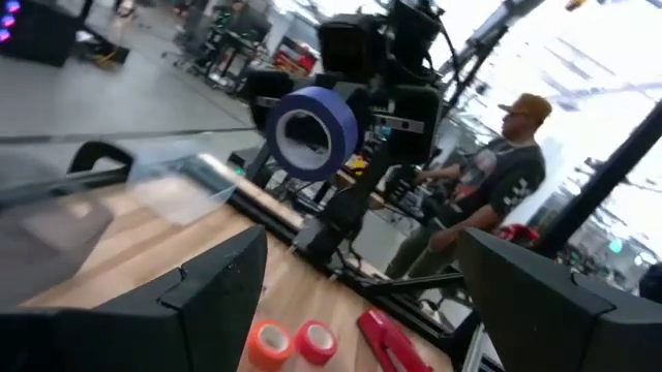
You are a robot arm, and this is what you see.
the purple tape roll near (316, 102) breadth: 65 mm
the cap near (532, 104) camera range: 1887 mm
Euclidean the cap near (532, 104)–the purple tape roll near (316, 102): 2068 mm
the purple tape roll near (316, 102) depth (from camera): 214 mm
